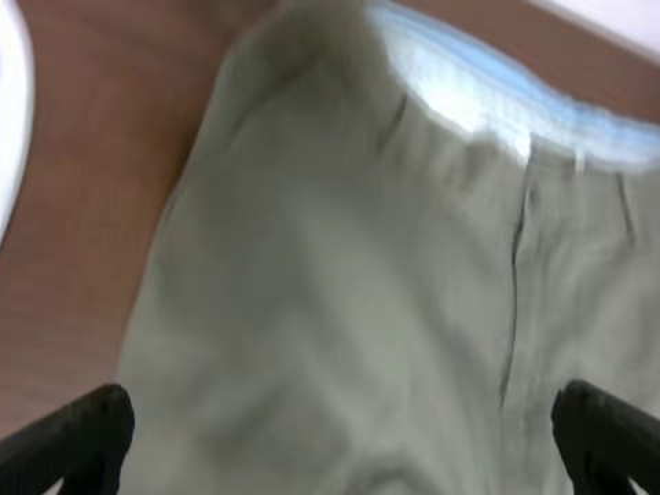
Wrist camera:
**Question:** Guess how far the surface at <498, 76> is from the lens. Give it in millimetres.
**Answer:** 308

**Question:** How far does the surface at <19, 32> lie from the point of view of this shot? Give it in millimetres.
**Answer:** 223

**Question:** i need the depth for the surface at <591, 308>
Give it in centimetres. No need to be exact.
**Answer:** 31

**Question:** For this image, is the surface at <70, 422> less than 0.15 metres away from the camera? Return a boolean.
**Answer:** True

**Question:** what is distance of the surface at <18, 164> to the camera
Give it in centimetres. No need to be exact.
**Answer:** 22

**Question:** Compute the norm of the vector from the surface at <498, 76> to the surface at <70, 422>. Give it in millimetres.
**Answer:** 320

